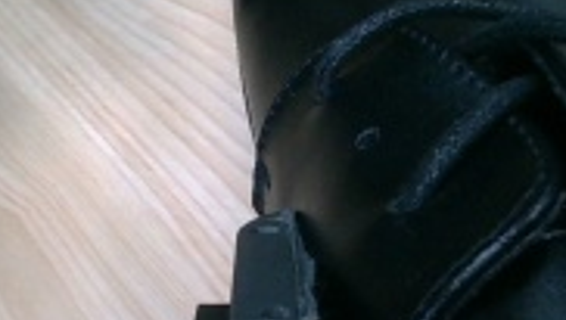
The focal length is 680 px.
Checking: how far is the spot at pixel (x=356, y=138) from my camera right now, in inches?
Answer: Its depth is about 4.0 in.
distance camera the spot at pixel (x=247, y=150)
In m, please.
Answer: Its depth is about 0.230 m.
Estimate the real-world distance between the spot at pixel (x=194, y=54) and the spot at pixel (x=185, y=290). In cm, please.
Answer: Around 9.3 cm, point to point.
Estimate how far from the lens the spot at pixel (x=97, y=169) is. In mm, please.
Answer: Roughly 251 mm from the viewpoint.
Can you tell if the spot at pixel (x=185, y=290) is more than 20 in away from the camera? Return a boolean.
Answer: False
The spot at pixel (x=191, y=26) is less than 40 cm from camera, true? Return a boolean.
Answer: True
